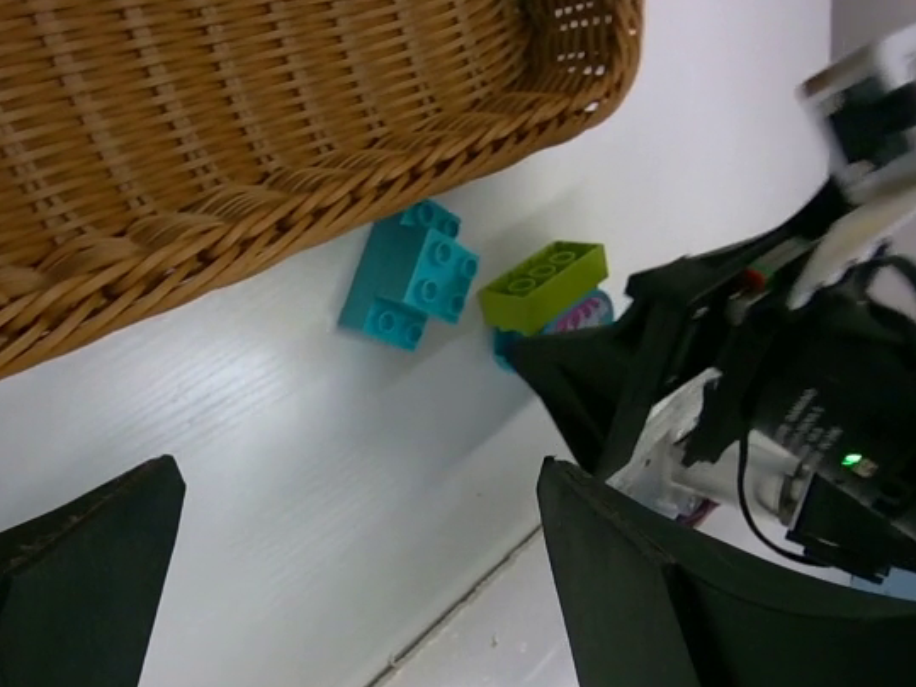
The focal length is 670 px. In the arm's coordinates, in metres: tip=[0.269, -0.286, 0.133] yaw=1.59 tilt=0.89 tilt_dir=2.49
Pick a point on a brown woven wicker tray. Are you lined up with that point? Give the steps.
Brown woven wicker tray: pixel (72, 158)
Going straight down, the gripper lands at: (161, 383)
Offset right in the picture ≈ -0.027 m
Offset up in the picture ≈ 0.078 m
Picture right, in the arm's axes = (cos(yaw), sin(yaw)) = (cos(1.59), sin(1.59)) = (-0.019, 1.000)
Picture up, in the arm's axes = (-sin(yaw), cos(yaw)) = (-1.000, -0.019)
Move = offset right × picture right + offset up × picture up = -0.027 × (-0.019, 1.000) + 0.078 × (-1.000, -0.019) = (-0.077, -0.028) m
New position = tip + move = (0.269, -0.286) + (-0.077, -0.028) = (0.192, -0.314) m
Distance to move = √((-0.077)² + (-0.028)²) = 0.082 m
Lined up (within 0.02 m)? 0.082 ≥ 0.02, so no
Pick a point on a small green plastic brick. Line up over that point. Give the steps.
Small green plastic brick: pixel (529, 295)
Going straight down, the gripper lands at: (161, 383)
Offset right in the picture ≈ 0.168 m
Offset up in the picture ≈ 0.026 m
Picture right, in the arm's axes = (cos(yaw), sin(yaw)) = (cos(1.59), sin(1.59)) = (-0.019, 1.000)
Picture up, in the arm's axes = (-sin(yaw), cos(yaw)) = (-1.000, -0.019)
Move = offset right × picture right + offset up × picture up = 0.168 × (-0.019, 1.000) + 0.026 × (-1.000, -0.019) = (-0.029, 0.168) m
New position = tip + move = (0.269, -0.286) + (-0.029, 0.168) = (0.240, -0.118) m
Distance to move = √((-0.029)² + 0.168²) = 0.170 m
Already lined up (within 0.02 m)? 0.170 ≥ 0.02, so no
